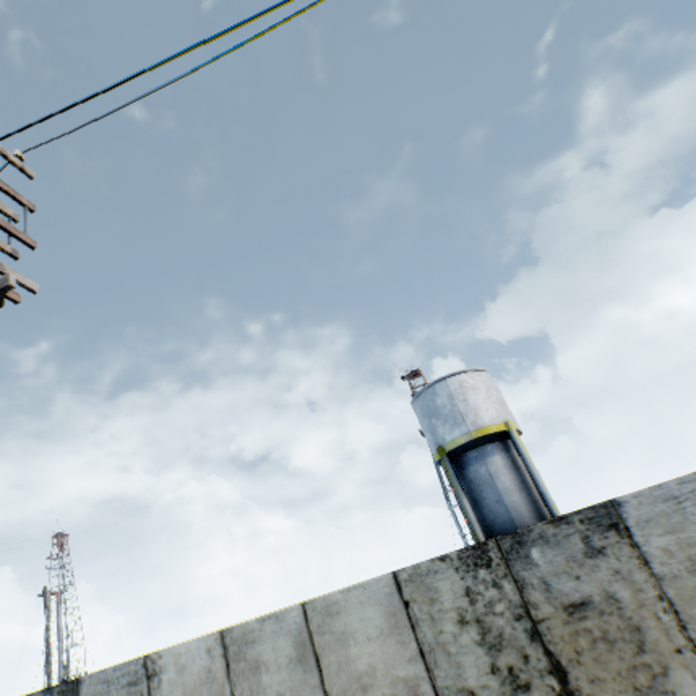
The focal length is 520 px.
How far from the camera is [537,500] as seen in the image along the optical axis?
75.9 feet

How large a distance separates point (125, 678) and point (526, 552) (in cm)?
548

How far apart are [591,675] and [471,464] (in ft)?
62.3

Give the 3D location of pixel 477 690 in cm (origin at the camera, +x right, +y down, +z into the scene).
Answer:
(130, 359, 555)

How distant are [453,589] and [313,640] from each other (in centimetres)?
178

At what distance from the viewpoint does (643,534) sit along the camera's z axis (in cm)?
573

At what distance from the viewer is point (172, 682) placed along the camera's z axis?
641 cm

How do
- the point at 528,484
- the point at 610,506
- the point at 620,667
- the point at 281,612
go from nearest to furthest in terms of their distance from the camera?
the point at 620,667, the point at 610,506, the point at 281,612, the point at 528,484

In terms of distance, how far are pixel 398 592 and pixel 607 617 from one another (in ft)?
6.85

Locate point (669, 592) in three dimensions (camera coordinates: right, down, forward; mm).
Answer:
(3065, 2411, 5476)

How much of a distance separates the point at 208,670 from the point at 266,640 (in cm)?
91

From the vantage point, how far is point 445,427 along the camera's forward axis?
80.8 ft

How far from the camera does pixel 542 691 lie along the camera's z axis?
541 centimetres

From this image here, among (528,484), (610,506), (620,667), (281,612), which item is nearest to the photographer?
(620,667)

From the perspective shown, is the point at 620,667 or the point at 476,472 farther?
the point at 476,472

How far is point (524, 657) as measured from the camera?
5.56m

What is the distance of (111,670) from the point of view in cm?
670

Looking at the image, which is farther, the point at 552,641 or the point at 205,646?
the point at 205,646

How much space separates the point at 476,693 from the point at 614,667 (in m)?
1.34

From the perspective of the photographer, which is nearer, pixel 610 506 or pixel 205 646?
pixel 610 506

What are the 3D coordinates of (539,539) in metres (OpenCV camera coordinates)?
(2.03, 2.12, 5.96)

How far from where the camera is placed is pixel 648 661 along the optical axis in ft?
17.4

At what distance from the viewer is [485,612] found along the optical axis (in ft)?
19.1
